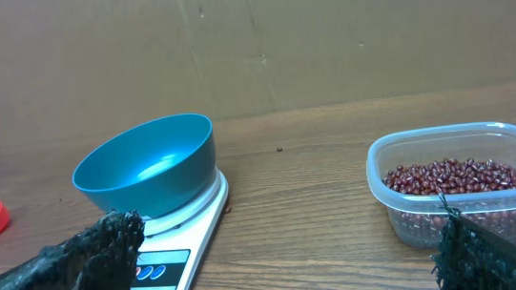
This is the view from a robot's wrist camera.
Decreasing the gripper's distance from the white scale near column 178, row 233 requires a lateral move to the left.
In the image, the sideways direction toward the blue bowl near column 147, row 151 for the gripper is left.
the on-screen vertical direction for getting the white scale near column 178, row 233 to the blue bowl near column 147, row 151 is up
